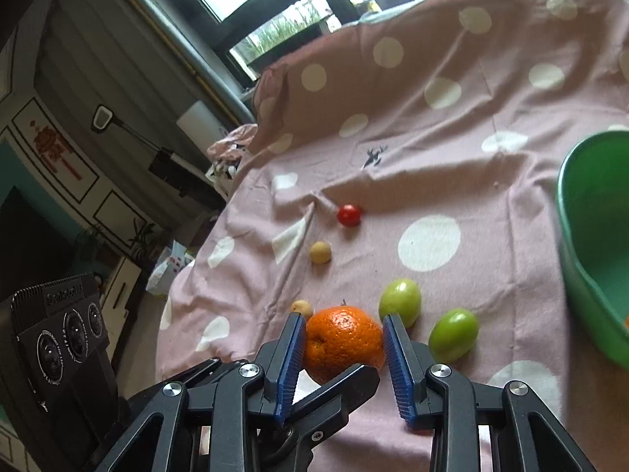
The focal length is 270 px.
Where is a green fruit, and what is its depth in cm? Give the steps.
Pixel: (400, 298)
Opposite edges: (381, 296), (420, 307)
Size in the image = √((420 - 381)² + (307 - 296)²) = 41 px
True size ≈ 3.4 cm
Distance = focal length · true size / size in the image = 270 · 3.4 / 41 = 22.4 cm
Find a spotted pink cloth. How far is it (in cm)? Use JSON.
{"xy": [441, 118], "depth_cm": 37.3}
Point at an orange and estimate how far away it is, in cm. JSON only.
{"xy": [342, 337], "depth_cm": 11.0}
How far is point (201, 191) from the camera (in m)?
1.285
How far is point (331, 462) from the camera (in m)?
0.158
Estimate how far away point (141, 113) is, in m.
1.062
